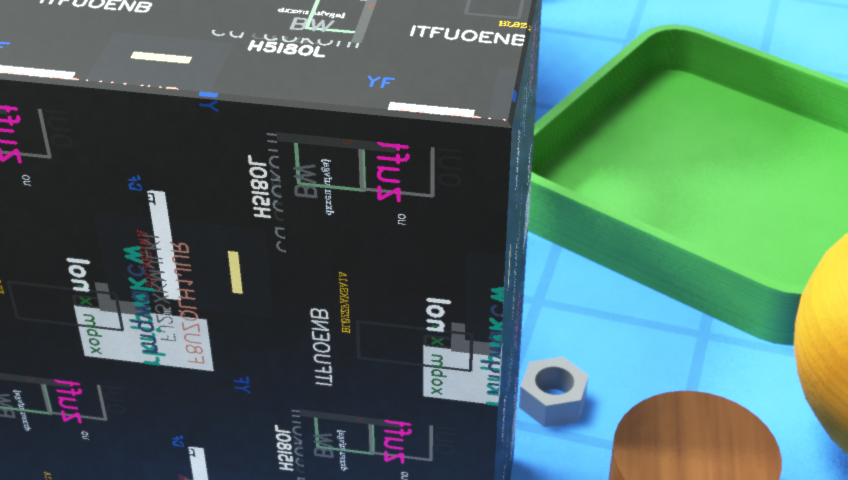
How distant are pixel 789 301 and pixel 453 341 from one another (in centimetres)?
15.3

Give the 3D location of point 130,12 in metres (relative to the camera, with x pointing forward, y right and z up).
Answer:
(0.253, -0.052, 0.040)

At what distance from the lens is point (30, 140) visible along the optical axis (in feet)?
0.81

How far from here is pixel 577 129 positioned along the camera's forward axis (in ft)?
1.51

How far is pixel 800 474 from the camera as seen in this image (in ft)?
1.18

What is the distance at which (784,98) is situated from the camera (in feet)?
1.54

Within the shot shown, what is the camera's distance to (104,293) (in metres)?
0.27

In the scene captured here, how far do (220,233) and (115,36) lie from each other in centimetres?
3.9

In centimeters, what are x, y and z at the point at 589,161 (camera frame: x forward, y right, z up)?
(45.2, 5.2, 2.5)

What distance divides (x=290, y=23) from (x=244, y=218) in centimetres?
3.5

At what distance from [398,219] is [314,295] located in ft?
0.08

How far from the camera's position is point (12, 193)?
0.838 ft

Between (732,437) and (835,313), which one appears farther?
(835,313)

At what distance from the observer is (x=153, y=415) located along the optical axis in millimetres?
289

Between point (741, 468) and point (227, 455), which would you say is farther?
point (227, 455)

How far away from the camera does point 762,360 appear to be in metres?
0.39

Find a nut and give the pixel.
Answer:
(557,379)

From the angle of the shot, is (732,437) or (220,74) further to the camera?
(732,437)
